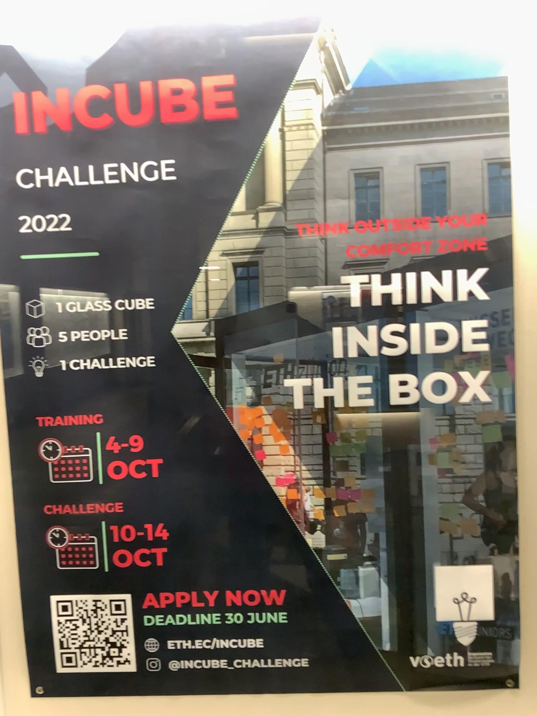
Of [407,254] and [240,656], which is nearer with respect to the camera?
[407,254]

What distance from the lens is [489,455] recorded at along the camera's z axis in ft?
3.22

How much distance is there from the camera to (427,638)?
39.8 inches

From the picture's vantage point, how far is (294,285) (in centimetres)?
98

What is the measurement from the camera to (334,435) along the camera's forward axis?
993 millimetres

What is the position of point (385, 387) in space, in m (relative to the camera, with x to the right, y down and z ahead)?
(0.19, 0.05, 0.98)

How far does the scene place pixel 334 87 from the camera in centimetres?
94

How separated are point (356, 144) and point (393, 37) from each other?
171mm

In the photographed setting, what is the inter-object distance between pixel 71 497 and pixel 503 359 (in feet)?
2.49

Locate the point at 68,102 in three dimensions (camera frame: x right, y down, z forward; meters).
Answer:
(-0.33, -0.42, 0.97)

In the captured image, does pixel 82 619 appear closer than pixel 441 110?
No

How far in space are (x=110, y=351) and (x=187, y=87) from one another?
44 cm

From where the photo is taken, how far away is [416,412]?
3.22 ft

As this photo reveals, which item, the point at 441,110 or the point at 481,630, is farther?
the point at 481,630

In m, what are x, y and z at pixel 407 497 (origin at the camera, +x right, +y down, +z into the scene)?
(0.23, 0.23, 0.99)

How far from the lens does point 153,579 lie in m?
1.03

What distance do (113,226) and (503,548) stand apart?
32.9 inches

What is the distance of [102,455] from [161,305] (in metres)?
0.27

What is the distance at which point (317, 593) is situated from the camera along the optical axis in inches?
40.0

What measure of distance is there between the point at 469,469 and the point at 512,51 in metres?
0.67

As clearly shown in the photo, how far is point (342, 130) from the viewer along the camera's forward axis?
3.09 feet
